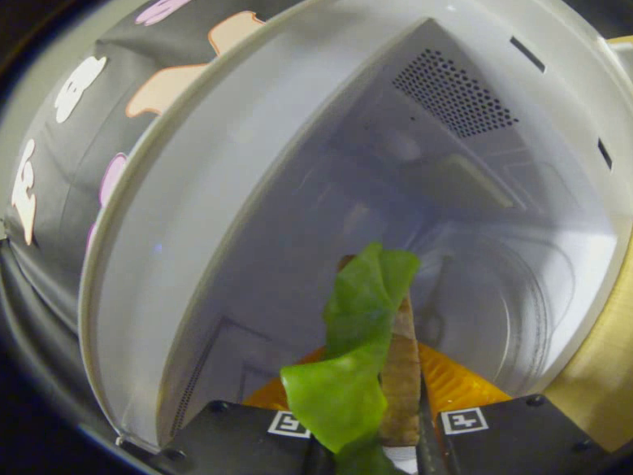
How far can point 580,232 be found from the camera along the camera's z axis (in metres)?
0.113

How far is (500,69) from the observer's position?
2.42 inches

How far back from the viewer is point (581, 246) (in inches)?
4.39

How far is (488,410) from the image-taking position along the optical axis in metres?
0.052

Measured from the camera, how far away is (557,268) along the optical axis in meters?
0.127

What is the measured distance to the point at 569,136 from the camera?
66 millimetres

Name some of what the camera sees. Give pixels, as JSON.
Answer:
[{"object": "microwave oven", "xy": [419, 163]}, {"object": "food", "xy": [357, 358]}]

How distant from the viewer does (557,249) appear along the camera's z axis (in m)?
0.132

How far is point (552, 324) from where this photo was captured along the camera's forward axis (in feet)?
0.361
